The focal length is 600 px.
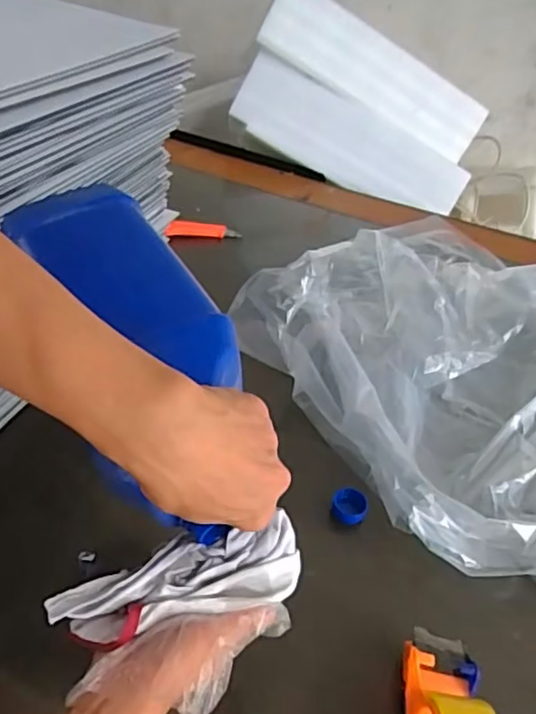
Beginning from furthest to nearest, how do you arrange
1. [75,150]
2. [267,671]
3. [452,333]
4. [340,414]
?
[452,333]
[340,414]
[75,150]
[267,671]

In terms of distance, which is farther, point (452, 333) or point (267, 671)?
point (452, 333)

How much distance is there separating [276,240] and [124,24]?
30.04 inches

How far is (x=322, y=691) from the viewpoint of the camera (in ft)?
1.898

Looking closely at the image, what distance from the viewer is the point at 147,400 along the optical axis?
0.923 ft

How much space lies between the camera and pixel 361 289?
105.6 cm

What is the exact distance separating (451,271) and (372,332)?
198mm

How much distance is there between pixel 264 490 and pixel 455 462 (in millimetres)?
532

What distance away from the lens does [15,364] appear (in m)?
0.280

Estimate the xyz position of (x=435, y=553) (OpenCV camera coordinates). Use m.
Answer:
(0.186, 0.218, 0.680)

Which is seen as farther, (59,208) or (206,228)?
(206,228)

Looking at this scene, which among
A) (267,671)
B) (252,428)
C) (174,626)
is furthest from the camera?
(267,671)

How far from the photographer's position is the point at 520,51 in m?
1.867

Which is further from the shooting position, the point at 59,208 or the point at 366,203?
the point at 366,203

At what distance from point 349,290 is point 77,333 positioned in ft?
2.705

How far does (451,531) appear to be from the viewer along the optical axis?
27.61 inches

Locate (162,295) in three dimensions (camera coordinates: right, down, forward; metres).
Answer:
(-0.073, -0.043, 0.416)

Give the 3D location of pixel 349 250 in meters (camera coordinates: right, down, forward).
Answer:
(0.148, -0.195, 1.098)

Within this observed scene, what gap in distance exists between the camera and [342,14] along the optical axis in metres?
1.362

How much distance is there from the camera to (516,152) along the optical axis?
6.557 feet

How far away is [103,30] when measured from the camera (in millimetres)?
876

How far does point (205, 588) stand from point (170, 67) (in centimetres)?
66.2

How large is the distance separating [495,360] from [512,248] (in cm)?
47.8
